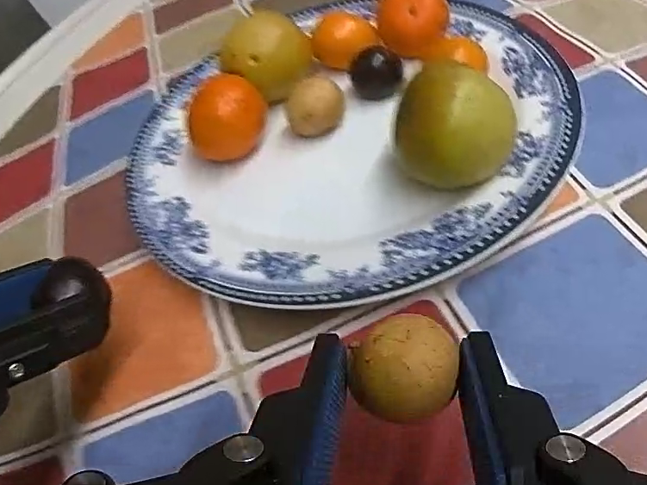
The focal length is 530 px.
**Question:** In a horizontally flipped copy of this photo, is the tangerine seen at (x=228, y=112) to the left or right of the round brown fruit seen at (x=405, y=364)?
**Answer:** right

**Question:** If we keep only the pixel columns to the right of the round brown fruit seen at (x=405, y=364)'s center, is the tangerine seen at (x=228, y=112)'s center kept?
**Answer:** no

